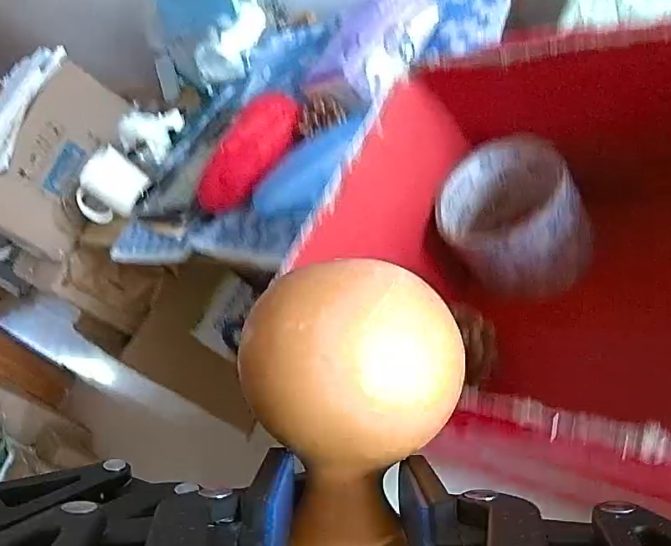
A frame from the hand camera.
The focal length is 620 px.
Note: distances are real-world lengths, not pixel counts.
Tell me the distance between pixel 336,358 and pixel 89,157. 117.9 centimetres
Tell me the distance between pixel 295,441 and pixel 212,114. 89.5 centimetres
Tell me the distance between pixel 509,527 and pixel 600,163. 28.6 centimetres
How far into the scene is pixel 295,441, counting from the camera? 12.0 centimetres
What's the range from the camera to pixel 659,339? 28.5 centimetres
How far off is pixel 89,157 from whoever took this picture? 115.9 centimetres
